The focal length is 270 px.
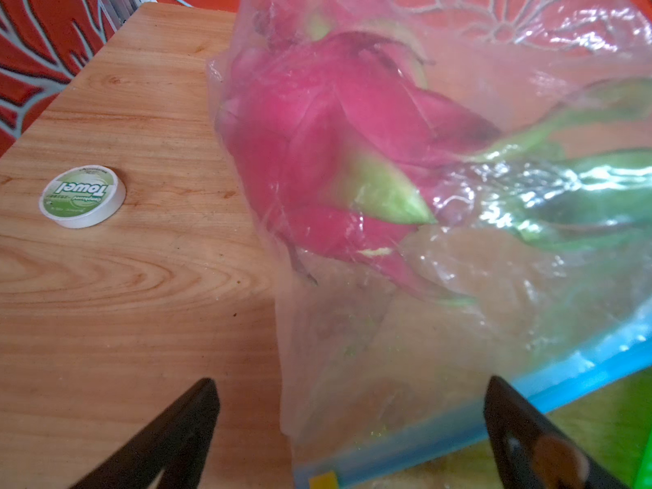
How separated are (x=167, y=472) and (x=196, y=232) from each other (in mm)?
142

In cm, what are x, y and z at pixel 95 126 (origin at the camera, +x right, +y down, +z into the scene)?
(-19.7, -9.5, 25.0)

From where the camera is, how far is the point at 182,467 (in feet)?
0.28

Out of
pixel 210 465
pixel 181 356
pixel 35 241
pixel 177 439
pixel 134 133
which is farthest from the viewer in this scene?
pixel 134 133

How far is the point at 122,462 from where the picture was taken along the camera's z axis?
0.218ft

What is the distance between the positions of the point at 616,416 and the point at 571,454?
14.5 cm

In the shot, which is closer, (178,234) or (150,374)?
(150,374)

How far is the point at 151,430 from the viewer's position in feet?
0.24

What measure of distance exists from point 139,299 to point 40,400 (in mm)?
58

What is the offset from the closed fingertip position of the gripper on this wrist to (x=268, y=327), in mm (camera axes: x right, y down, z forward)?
(-42, -1, 73)

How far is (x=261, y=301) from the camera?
0.582ft

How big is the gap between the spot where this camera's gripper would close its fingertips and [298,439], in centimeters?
6.8

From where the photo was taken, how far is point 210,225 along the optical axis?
203mm

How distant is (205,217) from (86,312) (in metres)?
0.08

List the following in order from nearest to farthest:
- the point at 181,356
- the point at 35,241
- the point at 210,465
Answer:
the point at 210,465 < the point at 181,356 < the point at 35,241

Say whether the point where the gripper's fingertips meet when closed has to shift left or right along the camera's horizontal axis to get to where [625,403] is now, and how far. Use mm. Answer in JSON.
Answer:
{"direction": "right", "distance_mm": 166}

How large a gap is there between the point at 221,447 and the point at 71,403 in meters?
0.08

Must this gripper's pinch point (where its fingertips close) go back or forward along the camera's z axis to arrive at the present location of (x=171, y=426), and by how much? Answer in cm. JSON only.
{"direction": "back", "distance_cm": 1.8}

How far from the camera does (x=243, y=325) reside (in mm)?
170

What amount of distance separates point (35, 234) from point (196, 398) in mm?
196

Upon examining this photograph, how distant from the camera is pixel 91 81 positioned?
0.917 feet

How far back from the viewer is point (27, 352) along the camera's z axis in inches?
6.48

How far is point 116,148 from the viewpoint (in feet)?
0.78

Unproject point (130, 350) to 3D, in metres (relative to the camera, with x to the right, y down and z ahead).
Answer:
(-0.108, 0.055, 0.165)

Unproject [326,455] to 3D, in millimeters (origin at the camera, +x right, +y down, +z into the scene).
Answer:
(1, 98, 139)

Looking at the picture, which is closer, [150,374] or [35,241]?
[150,374]
